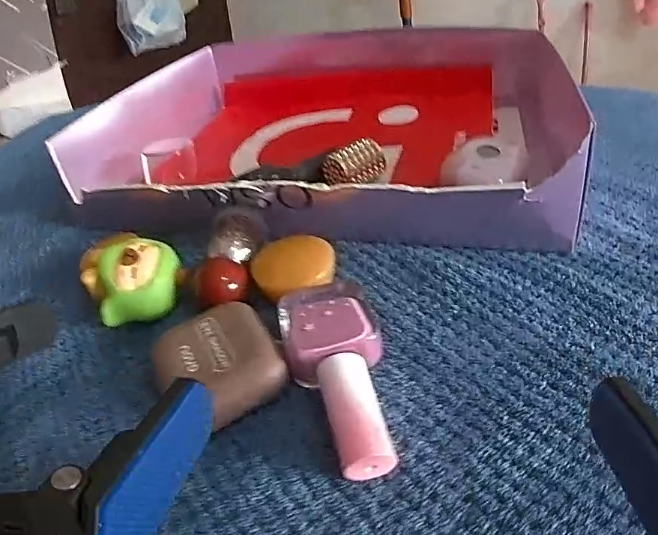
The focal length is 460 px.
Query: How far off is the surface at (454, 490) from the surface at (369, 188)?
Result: approximately 12.6 cm
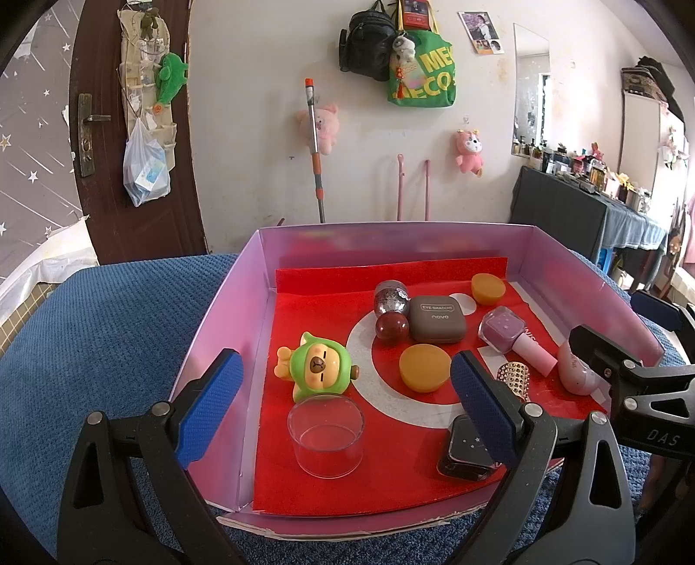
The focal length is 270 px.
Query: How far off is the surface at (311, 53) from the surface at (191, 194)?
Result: approximately 89.1 cm
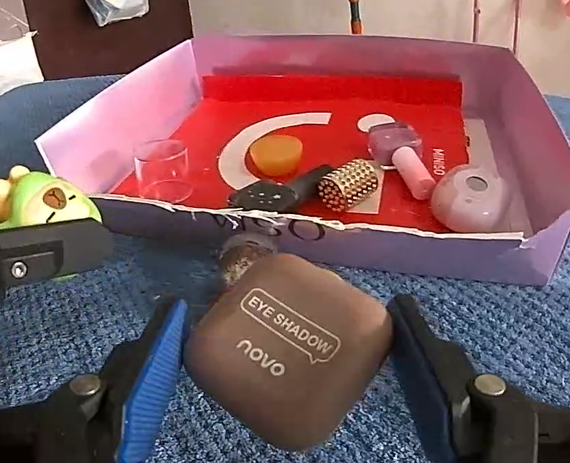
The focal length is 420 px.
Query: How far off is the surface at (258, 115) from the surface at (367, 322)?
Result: approximately 29.7 cm
